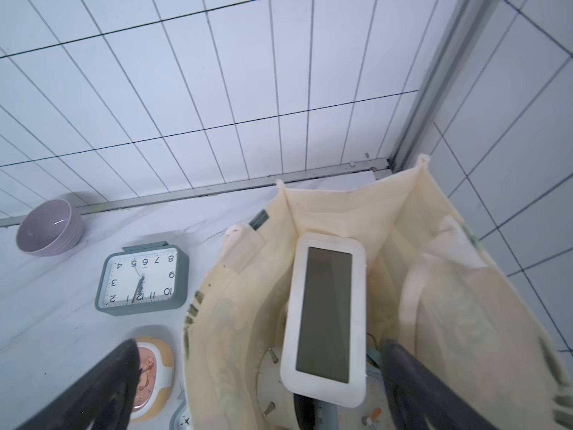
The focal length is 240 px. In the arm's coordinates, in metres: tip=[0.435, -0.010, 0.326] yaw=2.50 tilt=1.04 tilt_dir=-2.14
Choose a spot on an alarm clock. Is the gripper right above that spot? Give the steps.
Alarm clock: at (324, 317)
Going straight down, the gripper lands at: (279, 368)
Offset right in the image ≈ 0.042 m
Offset up in the image ≈ 0.037 m
Image right, in the arm's axes = (cos(yaw), sin(yaw)) = (cos(2.50), sin(2.50)) = (-0.801, 0.598)
Image up, in the arm's axes = (-sin(yaw), cos(yaw)) = (-0.598, -0.801)
Move = offset right × image right + offset up × image up = 0.042 × (-0.801, 0.598) + 0.037 × (-0.598, -0.801) = (-0.056, -0.005) m
Target = tip + move = (0.435, -0.010) + (-0.056, -0.005) = (0.379, -0.015) m
Distance to move = √((-0.056)² + (-0.005)²) = 0.056 m
Lined up (within 0.02 m)? 0.056 ≥ 0.02, so no
